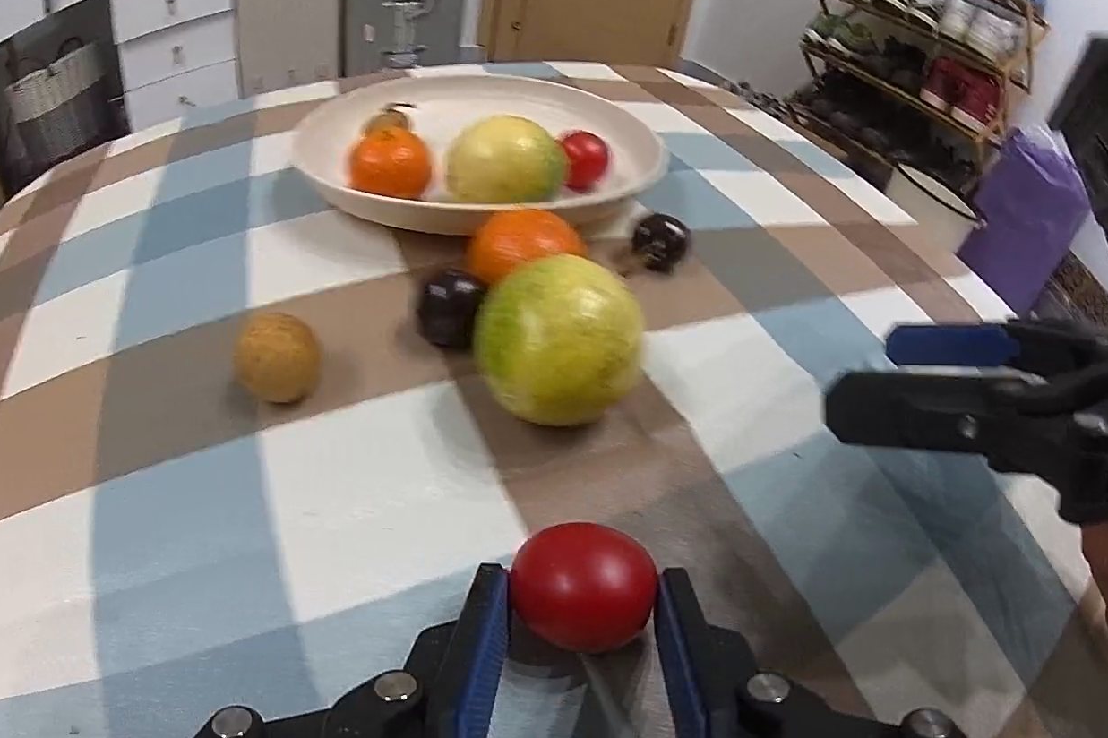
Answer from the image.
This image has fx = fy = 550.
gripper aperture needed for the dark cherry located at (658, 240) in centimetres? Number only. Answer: 2.8
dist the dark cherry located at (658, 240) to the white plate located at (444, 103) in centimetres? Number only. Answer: 23.9
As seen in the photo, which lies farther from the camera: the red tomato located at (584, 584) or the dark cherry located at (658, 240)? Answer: dark cherry
